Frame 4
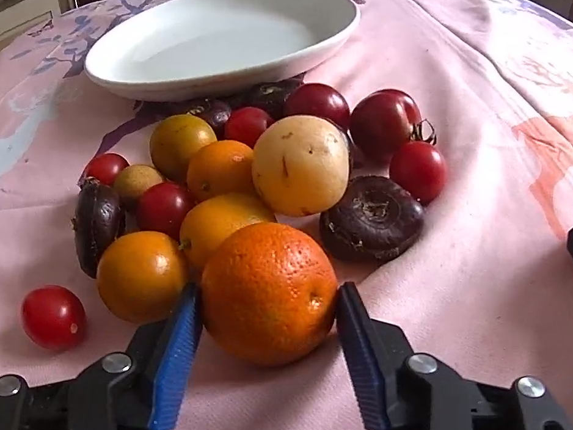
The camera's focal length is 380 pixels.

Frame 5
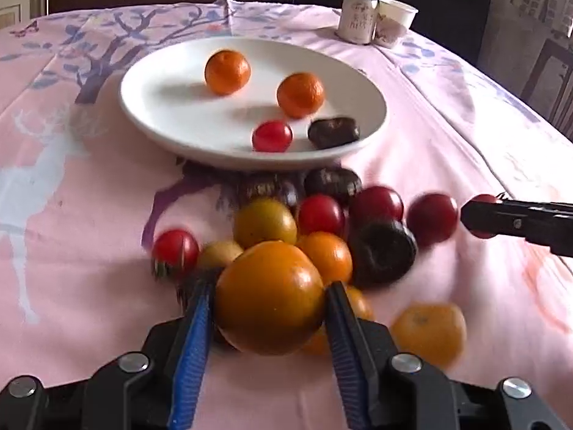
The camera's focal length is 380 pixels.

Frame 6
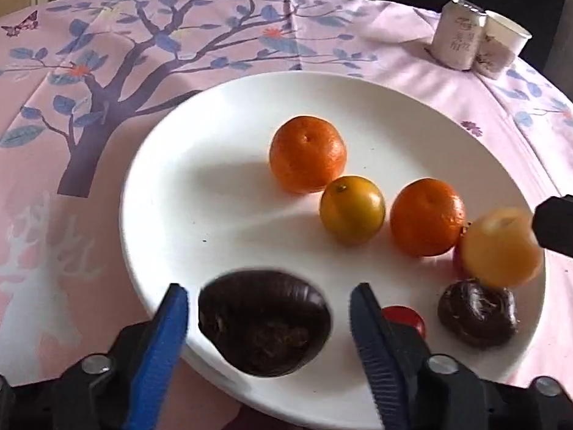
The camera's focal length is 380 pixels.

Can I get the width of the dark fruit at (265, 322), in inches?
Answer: 1.7 inches.
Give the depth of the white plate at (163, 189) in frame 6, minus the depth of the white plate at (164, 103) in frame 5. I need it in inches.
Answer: -5.6 inches.
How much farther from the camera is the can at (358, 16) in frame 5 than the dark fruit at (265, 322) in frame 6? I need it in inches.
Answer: 18.7 inches.
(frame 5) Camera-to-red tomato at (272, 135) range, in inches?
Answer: 11.4 inches.
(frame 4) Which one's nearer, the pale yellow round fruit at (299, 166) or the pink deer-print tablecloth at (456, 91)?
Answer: The pale yellow round fruit.
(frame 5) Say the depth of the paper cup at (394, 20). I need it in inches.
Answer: 23.2 inches.
